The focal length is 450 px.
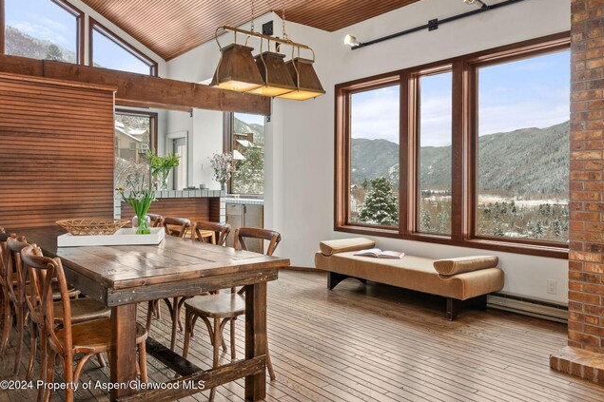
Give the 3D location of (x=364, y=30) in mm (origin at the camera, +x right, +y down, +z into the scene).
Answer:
(822, -2230, 5901)

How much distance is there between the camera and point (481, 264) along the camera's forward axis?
4339mm

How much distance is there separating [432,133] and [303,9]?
2.38 meters

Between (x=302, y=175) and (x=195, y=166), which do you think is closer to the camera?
(x=302, y=175)

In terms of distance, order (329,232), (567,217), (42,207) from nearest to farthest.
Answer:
(567,217), (42,207), (329,232)

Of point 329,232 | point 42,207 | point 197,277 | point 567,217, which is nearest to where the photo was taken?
point 197,277

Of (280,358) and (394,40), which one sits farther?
(394,40)

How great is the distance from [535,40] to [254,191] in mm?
5125

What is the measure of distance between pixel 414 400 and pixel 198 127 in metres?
6.91

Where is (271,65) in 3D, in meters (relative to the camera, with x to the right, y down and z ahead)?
(-0.22, -0.99, 3.28)

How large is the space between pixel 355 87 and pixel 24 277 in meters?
4.70

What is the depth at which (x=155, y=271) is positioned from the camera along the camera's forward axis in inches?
87.5

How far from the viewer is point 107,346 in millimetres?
2180

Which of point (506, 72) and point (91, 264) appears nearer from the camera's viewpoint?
point (91, 264)

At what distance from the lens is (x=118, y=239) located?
311 centimetres

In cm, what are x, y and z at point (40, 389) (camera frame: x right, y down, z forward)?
(-136, 98, 235)

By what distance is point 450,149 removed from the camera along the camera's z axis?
5.10 meters

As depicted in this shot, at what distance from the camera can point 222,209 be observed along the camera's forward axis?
6861mm

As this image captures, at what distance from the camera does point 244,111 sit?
267 inches

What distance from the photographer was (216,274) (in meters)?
2.33

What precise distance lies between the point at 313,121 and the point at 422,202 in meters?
1.99

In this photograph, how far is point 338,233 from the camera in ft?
20.4

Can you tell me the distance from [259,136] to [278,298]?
13.0 ft
